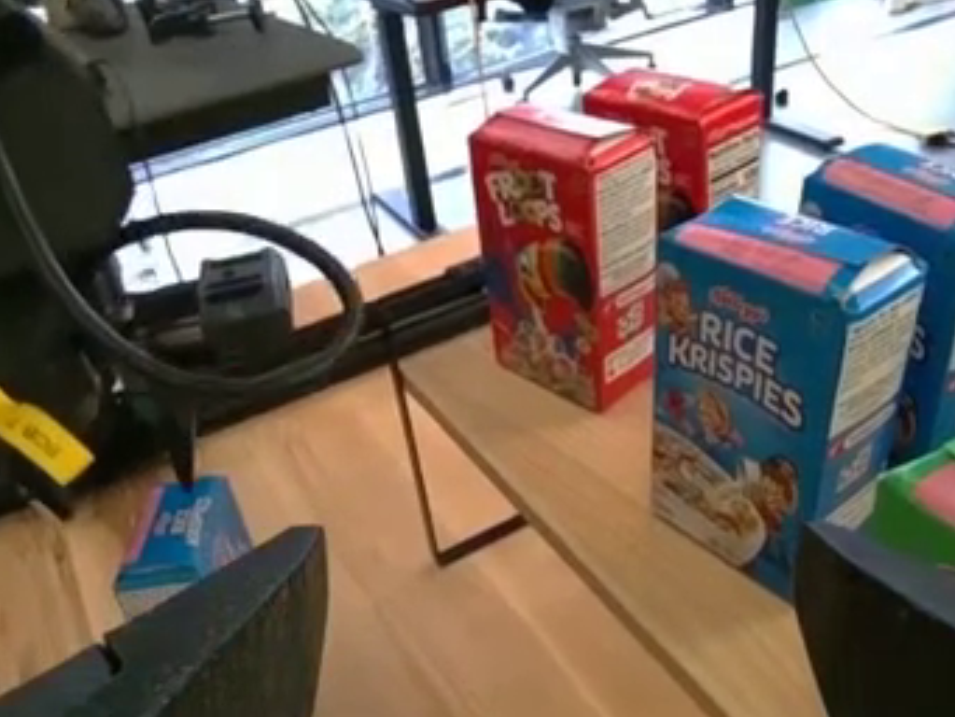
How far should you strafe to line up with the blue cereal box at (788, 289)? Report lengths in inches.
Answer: For the blue cereal box at (788, 289): 3 inches to the right.
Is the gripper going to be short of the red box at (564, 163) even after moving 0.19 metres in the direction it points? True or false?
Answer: True.
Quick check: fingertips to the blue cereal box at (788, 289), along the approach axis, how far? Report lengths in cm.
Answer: 16 centimetres or so.
